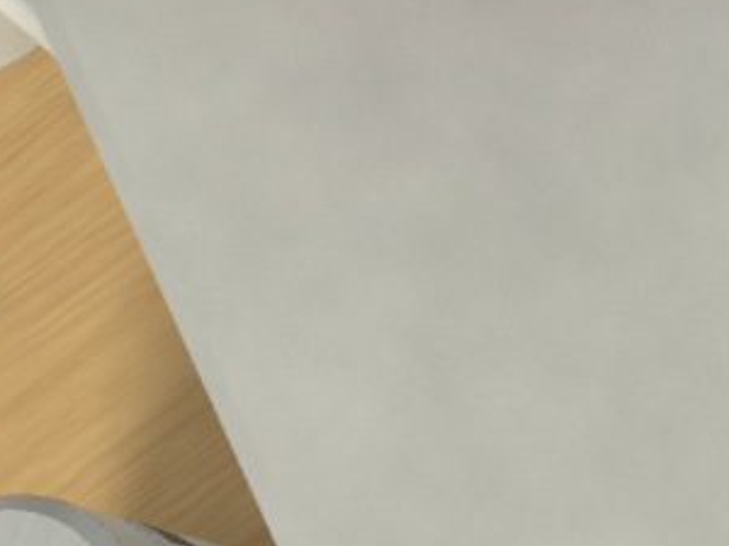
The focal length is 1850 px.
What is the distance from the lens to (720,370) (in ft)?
1.016

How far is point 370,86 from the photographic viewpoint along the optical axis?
1.109 feet

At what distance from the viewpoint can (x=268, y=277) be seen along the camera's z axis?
334 mm

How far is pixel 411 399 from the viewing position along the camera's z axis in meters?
0.322

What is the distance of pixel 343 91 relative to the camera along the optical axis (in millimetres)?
339

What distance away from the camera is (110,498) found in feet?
1.771

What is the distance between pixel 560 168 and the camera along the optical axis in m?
0.325

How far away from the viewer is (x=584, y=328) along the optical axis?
317mm
